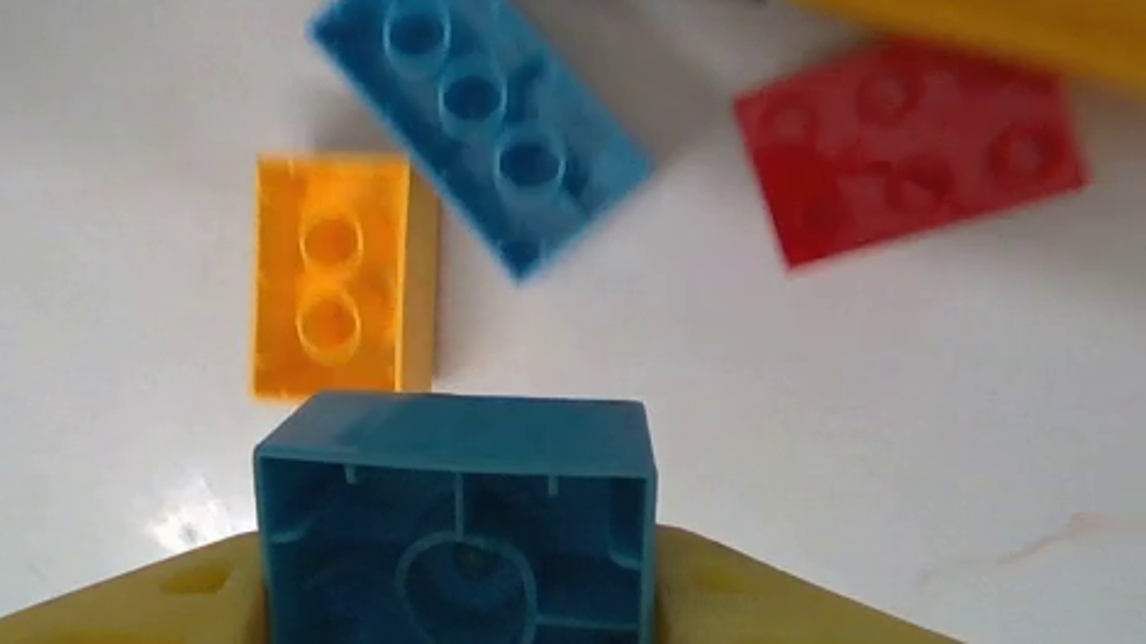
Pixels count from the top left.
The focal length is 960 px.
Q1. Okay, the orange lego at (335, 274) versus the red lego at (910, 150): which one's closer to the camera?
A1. The red lego is nearer.

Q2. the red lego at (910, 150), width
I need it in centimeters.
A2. That'd be about 3.1cm.

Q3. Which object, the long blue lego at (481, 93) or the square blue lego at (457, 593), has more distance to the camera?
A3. The more distant is the long blue lego.

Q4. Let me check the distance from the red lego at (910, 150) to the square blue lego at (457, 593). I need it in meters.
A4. The distance is about 0.113m.

